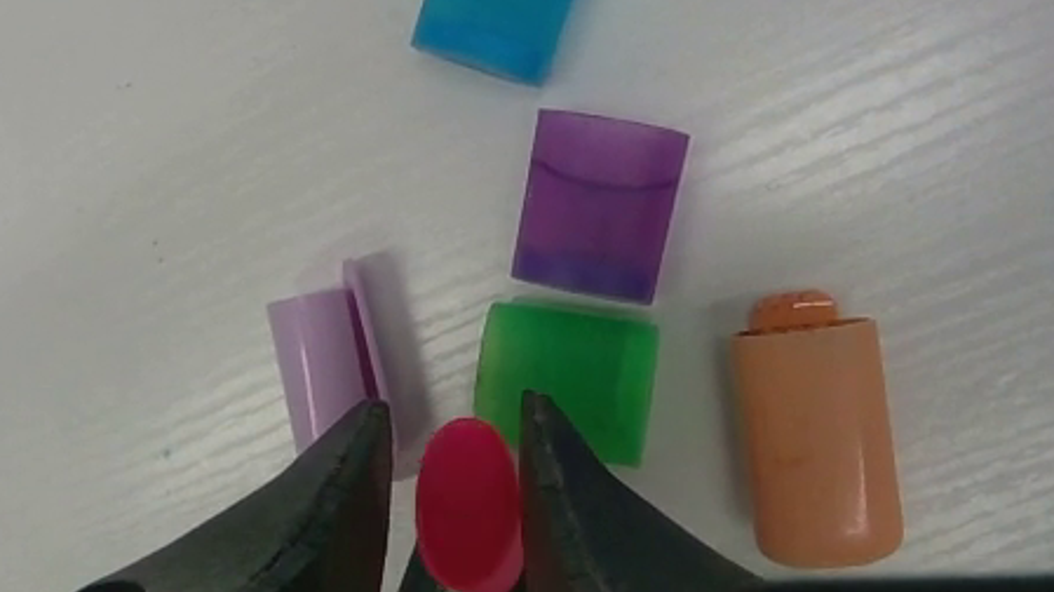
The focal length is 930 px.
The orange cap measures 2.3 centimetres across.
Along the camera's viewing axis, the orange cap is 14.8 centimetres out.
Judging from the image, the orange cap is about 4.6 centimetres long.
